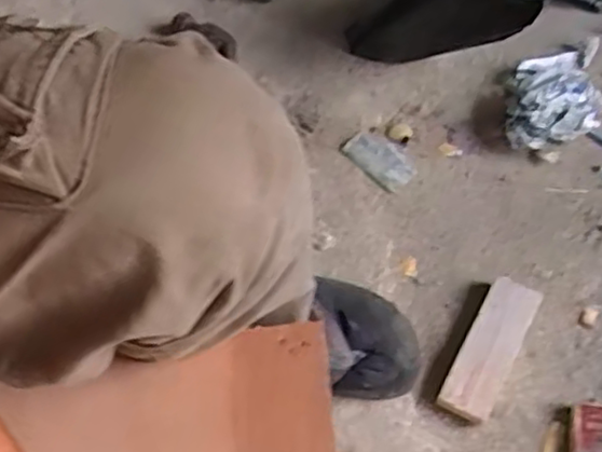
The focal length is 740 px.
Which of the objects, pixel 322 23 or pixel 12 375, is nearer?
pixel 12 375

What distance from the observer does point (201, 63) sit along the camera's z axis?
0.28 metres

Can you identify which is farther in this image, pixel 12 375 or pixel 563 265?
pixel 563 265

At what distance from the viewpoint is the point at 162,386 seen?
0.50m

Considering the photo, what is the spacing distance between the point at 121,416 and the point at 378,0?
615mm

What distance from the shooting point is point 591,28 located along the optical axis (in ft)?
3.14

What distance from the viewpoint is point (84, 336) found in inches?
11.39

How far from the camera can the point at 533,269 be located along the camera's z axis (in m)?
0.80

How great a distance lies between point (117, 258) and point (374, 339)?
0.47m

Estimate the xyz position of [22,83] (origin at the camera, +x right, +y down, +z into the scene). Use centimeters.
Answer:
(-9.6, -4.9, 25.9)

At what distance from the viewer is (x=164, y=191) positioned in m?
0.26

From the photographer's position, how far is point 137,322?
0.904ft

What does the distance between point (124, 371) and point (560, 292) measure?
0.49 meters

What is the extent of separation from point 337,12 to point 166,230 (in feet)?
2.48

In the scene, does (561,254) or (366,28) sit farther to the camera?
(366,28)

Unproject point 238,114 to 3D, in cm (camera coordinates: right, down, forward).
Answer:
(-2.3, -4.1, 27.3)

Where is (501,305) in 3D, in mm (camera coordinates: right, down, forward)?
(206, 82, 756)

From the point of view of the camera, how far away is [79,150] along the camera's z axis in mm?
253

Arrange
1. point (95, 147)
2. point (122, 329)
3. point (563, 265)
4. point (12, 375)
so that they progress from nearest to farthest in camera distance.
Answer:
1. point (95, 147)
2. point (122, 329)
3. point (12, 375)
4. point (563, 265)

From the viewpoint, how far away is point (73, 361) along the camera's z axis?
0.30m

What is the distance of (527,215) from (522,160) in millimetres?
75

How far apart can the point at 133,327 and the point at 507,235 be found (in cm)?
61.3

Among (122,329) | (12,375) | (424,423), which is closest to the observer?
(122,329)
